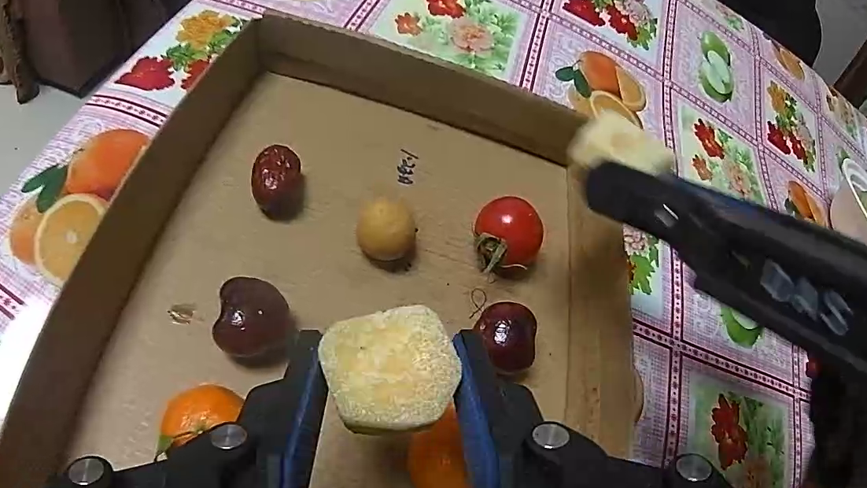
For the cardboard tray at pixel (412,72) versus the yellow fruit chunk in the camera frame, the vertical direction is up.
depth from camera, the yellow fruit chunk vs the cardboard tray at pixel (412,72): closer
